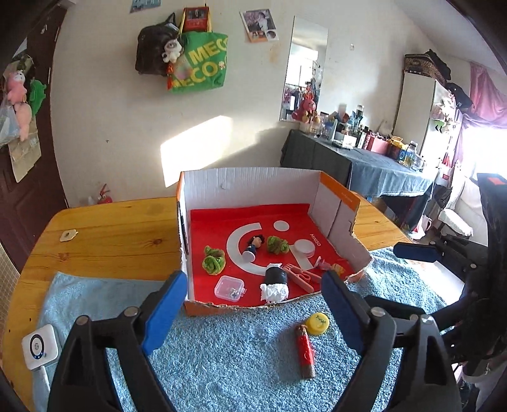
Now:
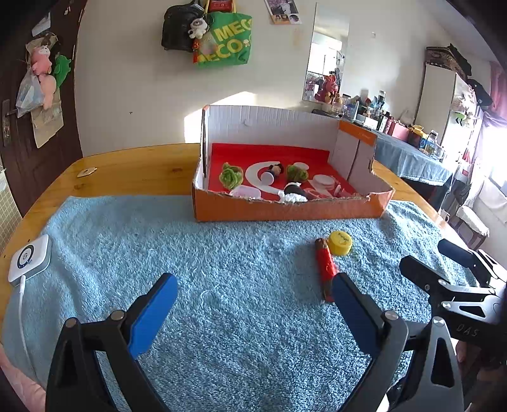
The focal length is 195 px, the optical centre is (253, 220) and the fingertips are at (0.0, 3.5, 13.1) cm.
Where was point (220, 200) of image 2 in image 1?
[208, 308]
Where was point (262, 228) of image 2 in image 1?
[248, 317]
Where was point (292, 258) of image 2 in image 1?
[276, 346]
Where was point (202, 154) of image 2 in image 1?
[182, 236]
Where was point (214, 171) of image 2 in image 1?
[195, 242]
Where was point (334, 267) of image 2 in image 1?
[312, 352]
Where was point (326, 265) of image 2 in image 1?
[304, 353]
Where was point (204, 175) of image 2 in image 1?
[187, 257]
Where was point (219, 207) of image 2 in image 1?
[206, 310]
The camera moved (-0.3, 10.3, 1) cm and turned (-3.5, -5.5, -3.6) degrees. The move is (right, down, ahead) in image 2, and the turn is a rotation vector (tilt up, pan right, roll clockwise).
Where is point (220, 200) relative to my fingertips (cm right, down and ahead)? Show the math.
In image 1: (208, 308)
Lens distortion: too large to triangulate
Estimated depth: about 19.7 cm
Right of the camera = (x - centre x) * depth / focal length = (220 - 253) * 19.7 / 195 = -3.3 cm
Down from the camera = (y - centre y) * depth / focal length = (200 - 220) * 19.7 / 195 = -2.0 cm
Offset = (right, down, depth) - fingertips = (-3.3, -2.0, 19.7) - (0.0, 3.5, 13.1) = (-3.3, -5.5, 6.6) cm
Between the fingers? no
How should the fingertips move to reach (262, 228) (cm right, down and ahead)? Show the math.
In image 1: (248, 317)
Lens distortion: too large to triangulate
Estimated depth: about 22.7 cm
Right of the camera = (x - centre x) * depth / focal length = (262 - 253) * 22.7 / 195 = 1.0 cm
Down from the camera = (y - centre y) * depth / focal length = (228 - 220) * 22.7 / 195 = 0.9 cm
Offset = (right, down, depth) - fingertips = (1.0, 0.9, 22.7) - (0.0, 3.5, 13.1) = (1.0, -2.6, 9.6) cm
Between the fingers? no
